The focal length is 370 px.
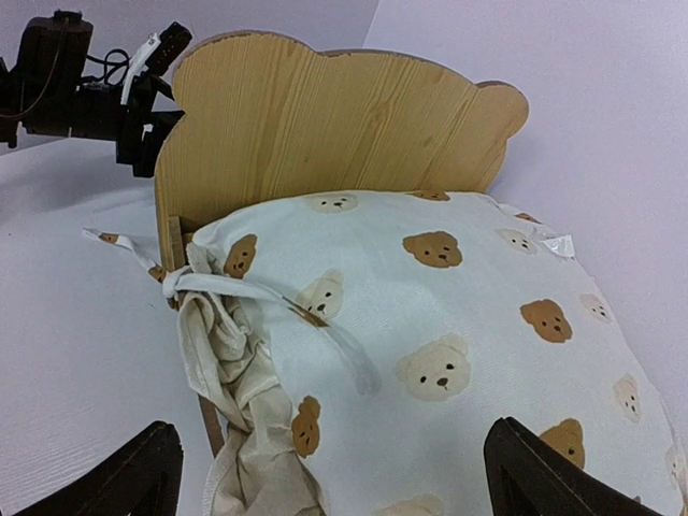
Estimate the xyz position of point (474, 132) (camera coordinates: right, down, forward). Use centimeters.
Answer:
(14.3, -13.1, 35.1)

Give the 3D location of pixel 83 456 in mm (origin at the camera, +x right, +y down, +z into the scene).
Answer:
(-213, 166, 230)

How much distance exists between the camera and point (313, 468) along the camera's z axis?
0.177 metres

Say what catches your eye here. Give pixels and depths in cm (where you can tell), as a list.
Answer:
- knotted tie string [231,288]
- cushion [452,324]: 19.0 cm
- headboard [324,119]: 27.8 cm

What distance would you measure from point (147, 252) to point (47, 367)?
0.560 ft

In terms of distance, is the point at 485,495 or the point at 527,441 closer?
the point at 527,441

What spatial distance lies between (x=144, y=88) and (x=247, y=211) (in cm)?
19.9

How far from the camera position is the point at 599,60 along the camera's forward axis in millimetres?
359

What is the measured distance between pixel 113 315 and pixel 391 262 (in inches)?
11.05

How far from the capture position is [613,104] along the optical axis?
1.203 feet

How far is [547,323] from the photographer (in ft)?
0.640

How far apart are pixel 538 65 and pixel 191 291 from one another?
21.02 inches

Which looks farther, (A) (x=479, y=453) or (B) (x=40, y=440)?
(B) (x=40, y=440)

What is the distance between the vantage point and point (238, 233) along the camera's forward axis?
278 millimetres

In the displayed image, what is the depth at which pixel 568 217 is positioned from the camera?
474 mm

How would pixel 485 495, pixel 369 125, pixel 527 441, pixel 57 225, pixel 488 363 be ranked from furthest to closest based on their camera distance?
pixel 57 225 → pixel 369 125 → pixel 488 363 → pixel 485 495 → pixel 527 441

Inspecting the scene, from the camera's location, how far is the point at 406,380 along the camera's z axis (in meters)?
0.179

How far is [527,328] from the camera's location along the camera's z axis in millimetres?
190
